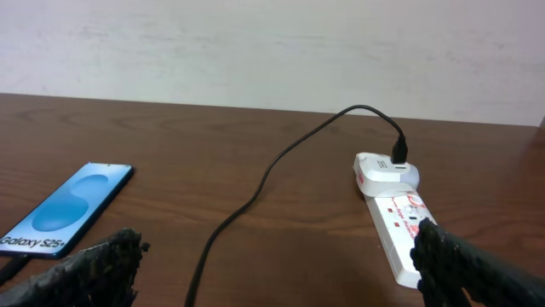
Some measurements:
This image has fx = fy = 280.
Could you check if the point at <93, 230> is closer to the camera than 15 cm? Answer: no
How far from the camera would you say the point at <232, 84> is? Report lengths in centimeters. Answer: around 59.9 cm
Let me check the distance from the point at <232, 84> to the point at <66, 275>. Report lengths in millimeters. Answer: around 563 mm
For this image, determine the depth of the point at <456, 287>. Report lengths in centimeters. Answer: around 8.0 cm
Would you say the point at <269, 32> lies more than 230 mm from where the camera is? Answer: yes
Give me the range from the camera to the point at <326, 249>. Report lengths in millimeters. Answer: around 296 mm
